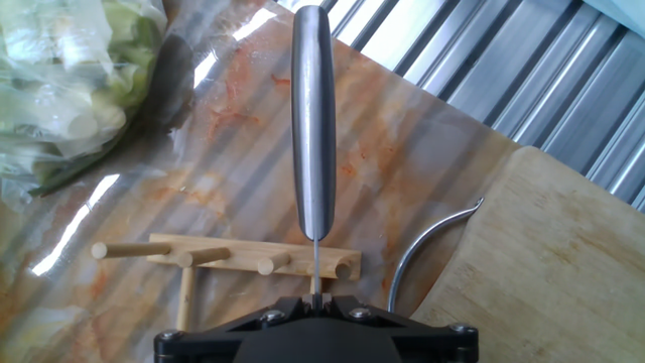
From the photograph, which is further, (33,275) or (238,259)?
(33,275)

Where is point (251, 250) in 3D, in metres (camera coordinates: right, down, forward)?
(-0.053, 0.053, 0.327)

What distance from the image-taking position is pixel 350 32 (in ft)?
1.198

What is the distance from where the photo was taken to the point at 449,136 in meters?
0.349

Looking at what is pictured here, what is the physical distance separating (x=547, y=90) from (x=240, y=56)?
24.1 cm

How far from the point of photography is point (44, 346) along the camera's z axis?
0.343m

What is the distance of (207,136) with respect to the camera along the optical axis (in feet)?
1.173

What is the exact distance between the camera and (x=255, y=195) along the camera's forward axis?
34.9 centimetres

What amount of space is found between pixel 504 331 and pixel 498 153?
127 millimetres

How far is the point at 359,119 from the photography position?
354 millimetres

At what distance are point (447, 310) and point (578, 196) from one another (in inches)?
4.79

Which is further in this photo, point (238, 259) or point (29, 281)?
point (29, 281)

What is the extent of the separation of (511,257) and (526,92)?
12.9cm

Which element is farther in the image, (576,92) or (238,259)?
(576,92)

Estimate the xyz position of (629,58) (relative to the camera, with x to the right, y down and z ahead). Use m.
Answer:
(0.234, -0.091, 0.351)

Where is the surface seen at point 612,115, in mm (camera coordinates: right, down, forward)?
(217, -47, 346)

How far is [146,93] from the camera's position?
12.99 inches

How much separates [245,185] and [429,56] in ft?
0.578

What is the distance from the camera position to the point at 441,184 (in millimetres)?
344

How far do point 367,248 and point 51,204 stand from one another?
24.7cm

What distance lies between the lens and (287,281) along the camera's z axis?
33.8 cm
